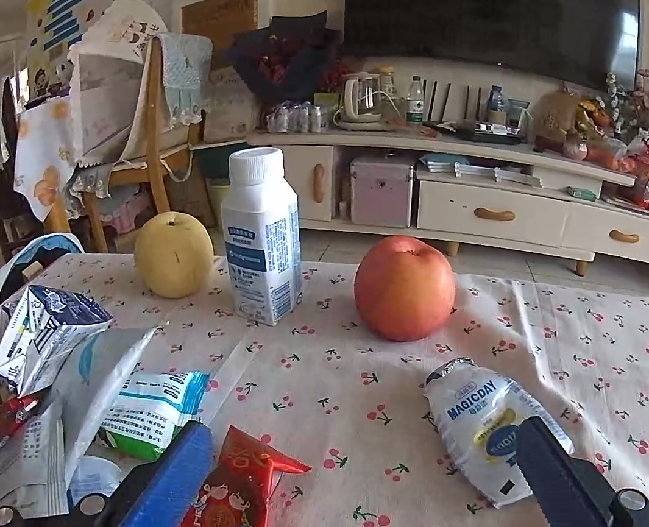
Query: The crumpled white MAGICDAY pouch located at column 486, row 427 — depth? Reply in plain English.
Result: That's 174 millimetres.
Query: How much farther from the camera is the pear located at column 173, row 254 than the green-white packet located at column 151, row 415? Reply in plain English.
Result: The gap is 128 millimetres.
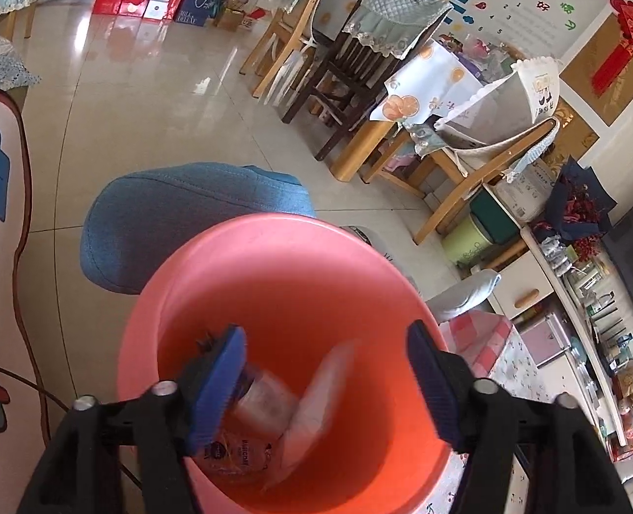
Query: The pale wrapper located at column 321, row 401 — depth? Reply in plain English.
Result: That's 210 millimetres.
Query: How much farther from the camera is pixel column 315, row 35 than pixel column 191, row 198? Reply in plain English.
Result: The gap is 1066 millimetres.
